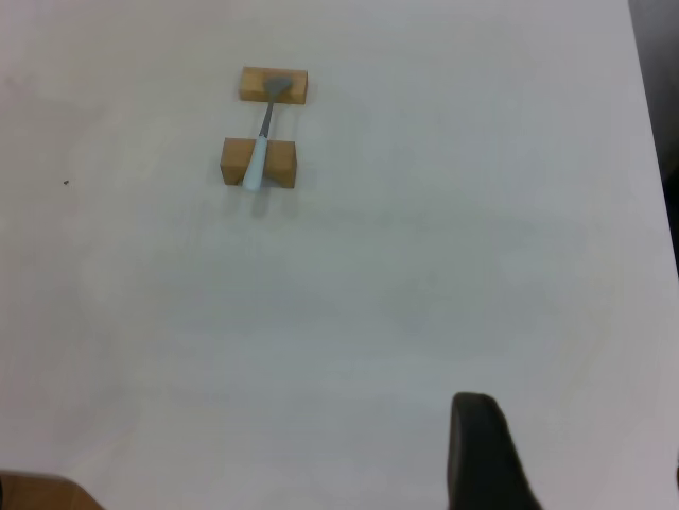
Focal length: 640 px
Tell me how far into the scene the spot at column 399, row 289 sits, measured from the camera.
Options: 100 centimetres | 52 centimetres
52 centimetres
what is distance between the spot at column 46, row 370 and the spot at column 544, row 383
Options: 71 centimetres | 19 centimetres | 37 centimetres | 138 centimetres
37 centimetres
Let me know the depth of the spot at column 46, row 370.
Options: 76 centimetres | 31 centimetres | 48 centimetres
48 centimetres
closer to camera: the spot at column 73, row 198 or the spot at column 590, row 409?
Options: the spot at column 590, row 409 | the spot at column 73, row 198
the spot at column 590, row 409
